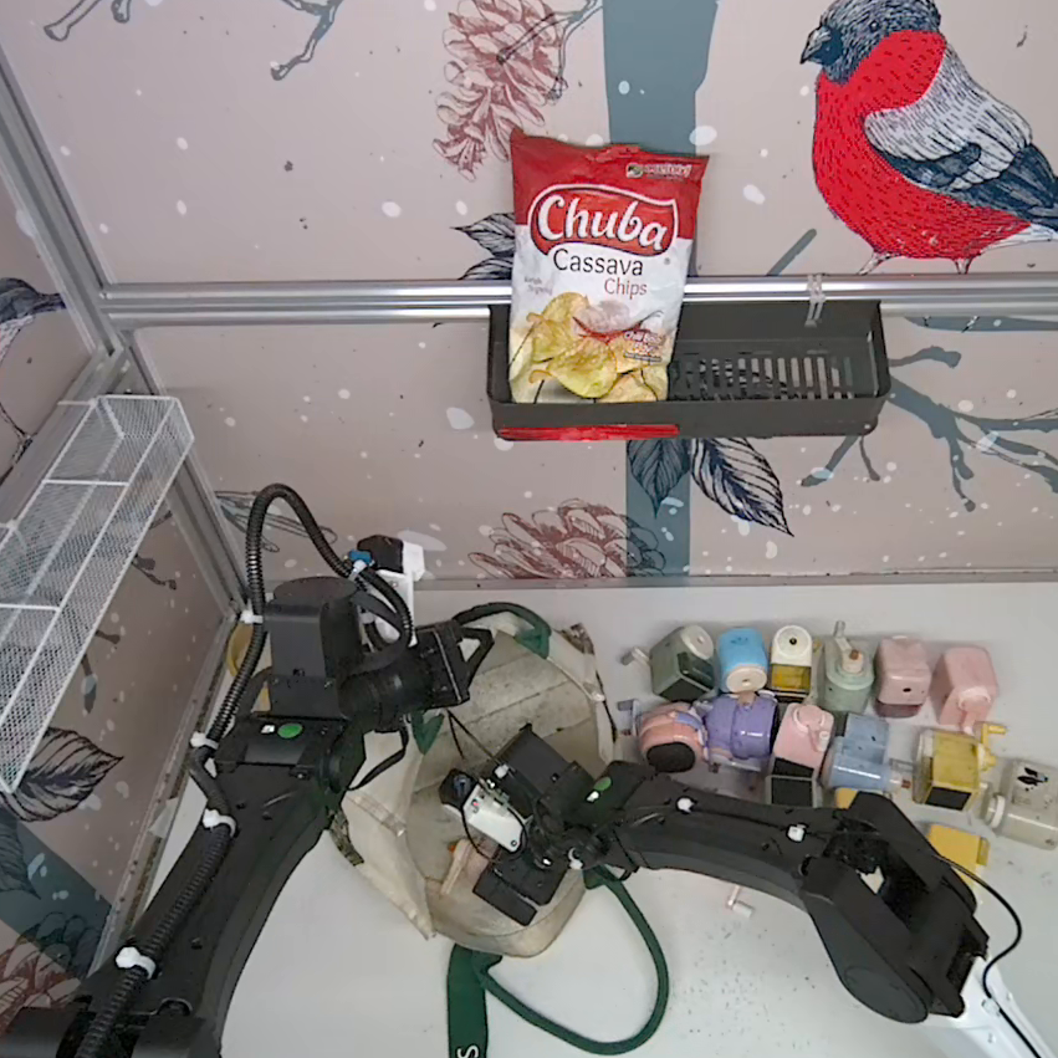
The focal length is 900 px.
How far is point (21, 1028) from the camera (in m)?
0.418
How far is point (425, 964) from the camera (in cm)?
89.0
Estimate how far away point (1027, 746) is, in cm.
106.3
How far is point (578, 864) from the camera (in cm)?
72.4
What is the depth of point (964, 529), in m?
1.229
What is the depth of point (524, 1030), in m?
0.849
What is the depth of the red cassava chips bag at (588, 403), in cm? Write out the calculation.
True span ≈ 15.8 cm
Edge pixels: (510, 403), (667, 403)
Span in pixels = 667 - 510 = 157 px
Distance = focal length * true span / span in pixels = 900 * 15.8 / 157 = 90.6 cm
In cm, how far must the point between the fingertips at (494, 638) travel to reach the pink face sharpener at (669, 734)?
26.4
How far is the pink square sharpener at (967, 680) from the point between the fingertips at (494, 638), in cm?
55.6
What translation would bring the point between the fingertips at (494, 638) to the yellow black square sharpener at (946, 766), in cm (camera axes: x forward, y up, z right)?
17.3, -13.7, 47.2
